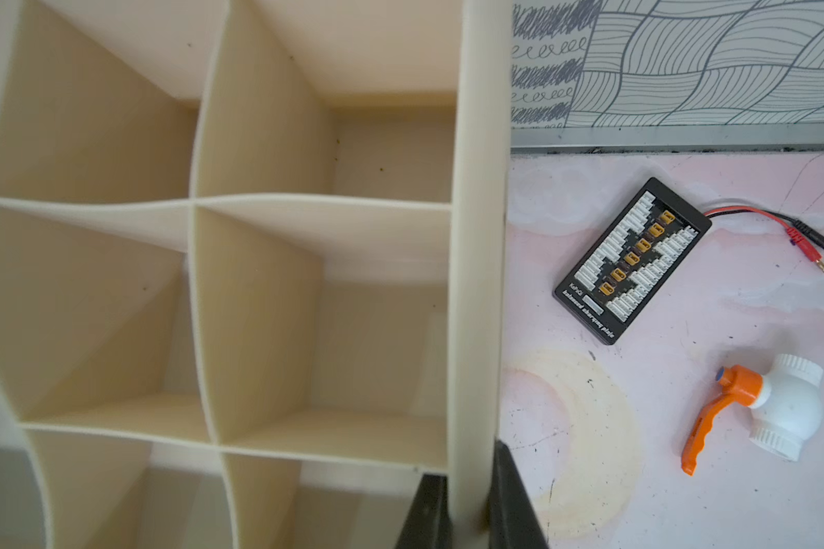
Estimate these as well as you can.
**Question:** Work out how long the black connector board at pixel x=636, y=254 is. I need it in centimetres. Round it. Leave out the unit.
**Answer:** 14

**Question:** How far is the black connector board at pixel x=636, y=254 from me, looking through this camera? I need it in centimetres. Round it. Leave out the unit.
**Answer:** 32

